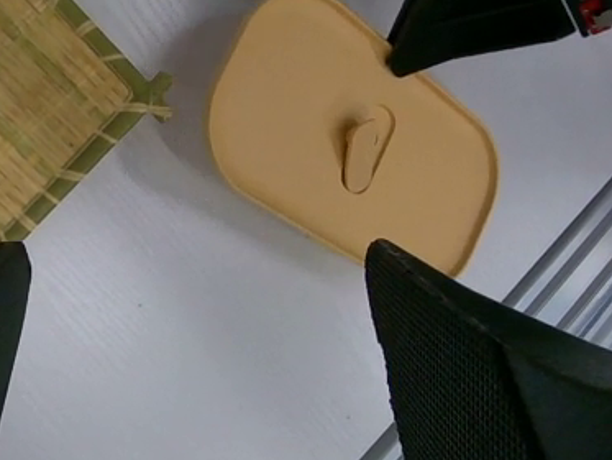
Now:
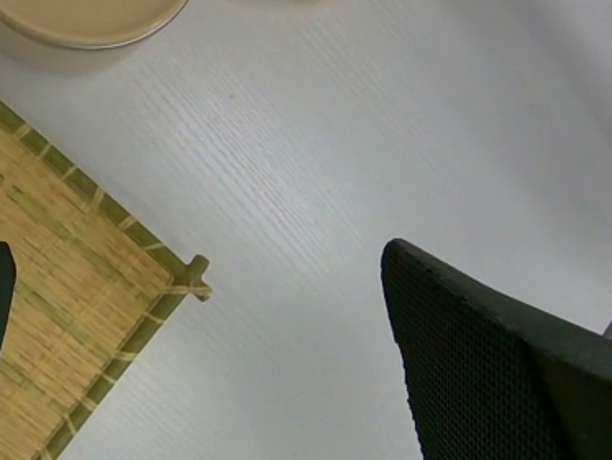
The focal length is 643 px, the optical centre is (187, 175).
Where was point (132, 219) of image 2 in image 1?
[91, 24]
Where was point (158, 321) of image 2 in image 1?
[111, 140]
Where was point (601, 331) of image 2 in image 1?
[567, 226]
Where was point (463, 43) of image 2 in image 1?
out of view
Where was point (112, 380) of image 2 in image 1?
[55, 200]
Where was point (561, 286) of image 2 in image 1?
[536, 175]
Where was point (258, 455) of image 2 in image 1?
[206, 304]
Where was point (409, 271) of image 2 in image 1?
on the gripper
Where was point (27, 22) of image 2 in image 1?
out of view
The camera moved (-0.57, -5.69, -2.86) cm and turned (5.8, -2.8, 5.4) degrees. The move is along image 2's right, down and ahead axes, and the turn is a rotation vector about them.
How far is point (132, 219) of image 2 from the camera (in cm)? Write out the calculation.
In image 1: (91, 24)
Lens distortion: small
Without the rotation = (91, 24) rotated by (-5.8, 2.8, -5.4) degrees = (114, 100)
Shift in y = 100 - 219 = -119 px
Pixels from centre = 100 - 175 = -75 px
Depth = (focal length * move down - pixels from centre * move ahead) / shift = (643 * (-5.69) - (-75) * (-2.86)) / (-119) = (-3658.67 - 214.5) / (-119) = -3873.17 / (-119) = 32.5 cm
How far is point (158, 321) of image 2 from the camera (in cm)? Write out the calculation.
In image 1: (111, 140)
Lens distortion: small
Without the rotation = (111, 140) rotated by (-5.8, 2.8, -5.4) degrees = (143, 211)
Shift in y = 211 - 321 = -110 px
Pixels from centre = 211 - 175 = 36 px
Depth = (focal length * move down - pixels from centre * move ahead) / shift = (643 * (-5.69) - 36 * (-2.86)) / (-110) = (-3658.67 - (-102.96)) / (-110) = -3555.71 / (-110) = 32.3 cm
